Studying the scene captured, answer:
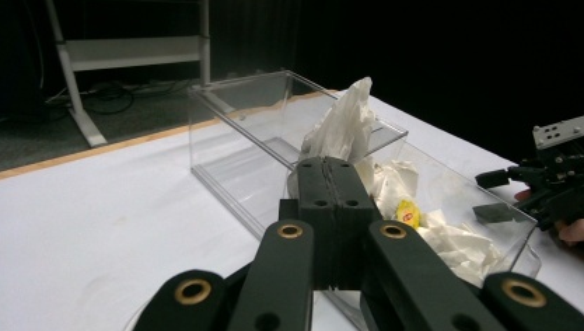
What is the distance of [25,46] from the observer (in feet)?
3.968

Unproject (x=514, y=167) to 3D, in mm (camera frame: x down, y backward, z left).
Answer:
(3, -428, -317)

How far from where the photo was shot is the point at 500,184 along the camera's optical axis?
1.454 feet

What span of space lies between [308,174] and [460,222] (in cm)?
26.8

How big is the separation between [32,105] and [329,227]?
1.774 meters

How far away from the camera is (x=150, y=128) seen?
62.86 inches

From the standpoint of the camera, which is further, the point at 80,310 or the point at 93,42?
the point at 93,42

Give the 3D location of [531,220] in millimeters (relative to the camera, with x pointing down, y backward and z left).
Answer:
(47, -257, -205)

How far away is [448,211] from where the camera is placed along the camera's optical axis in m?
0.314

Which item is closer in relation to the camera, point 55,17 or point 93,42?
point 55,17

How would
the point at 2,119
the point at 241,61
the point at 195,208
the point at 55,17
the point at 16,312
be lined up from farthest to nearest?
1. the point at 241,61
2. the point at 2,119
3. the point at 55,17
4. the point at 195,208
5. the point at 16,312

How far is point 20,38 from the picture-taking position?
1192 mm

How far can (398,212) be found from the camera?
0.979 feet

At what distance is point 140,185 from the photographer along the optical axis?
0.351 m

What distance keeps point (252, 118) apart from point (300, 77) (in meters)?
0.085

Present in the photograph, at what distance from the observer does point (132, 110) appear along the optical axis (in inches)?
67.32

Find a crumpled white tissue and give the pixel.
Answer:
(342, 126)

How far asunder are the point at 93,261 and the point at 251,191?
0.497ft
